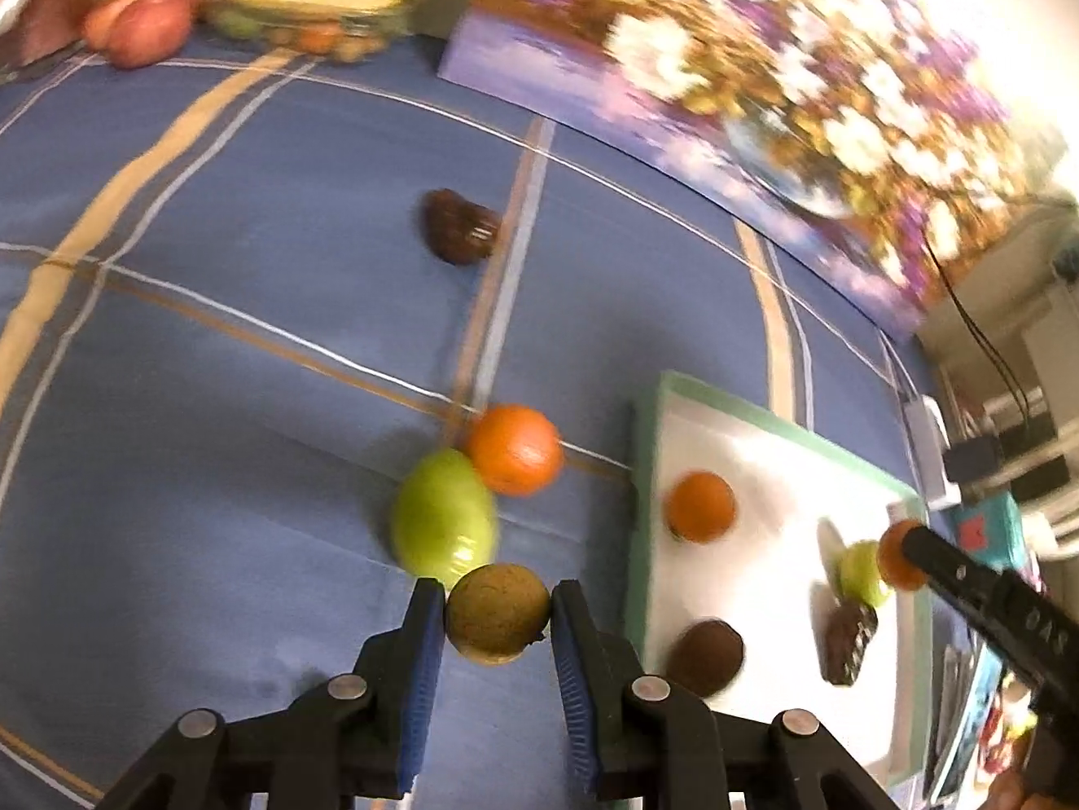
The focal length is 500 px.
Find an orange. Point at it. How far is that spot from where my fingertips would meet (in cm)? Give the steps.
Where the fingertips would meet: at (490, 590), depth: about 13.1 cm
Orange: at (513, 444), depth: about 18.2 cm
Forward = object depth - fingertip depth = 18.2 - 13.1 = 5.1 cm
Right of the fingertips: about 0.8 cm
Down from the fingertips: about -4.1 cm
Distance = sqrt(forward^2 + right^2 + down^2) = sqrt(5.1^2 + 0.8^2 + (-4.1)^2) = 6.6 cm
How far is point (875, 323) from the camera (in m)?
0.426
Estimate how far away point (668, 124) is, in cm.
32.1
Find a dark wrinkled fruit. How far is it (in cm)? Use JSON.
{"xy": [458, 227], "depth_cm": 22.4}
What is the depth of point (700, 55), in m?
0.265
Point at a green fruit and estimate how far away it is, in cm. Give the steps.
Pixel: (445, 514)
Opposite edges: (393, 553), (487, 489)
Size in the image = sqrt((487 - 393)^2 + (553 - 489)^2) = 114 px
Real size: about 3.9 cm
Distance from the camera = focal length * real size / size in the image = 500 * 3.9 / 114 = 17.1 cm
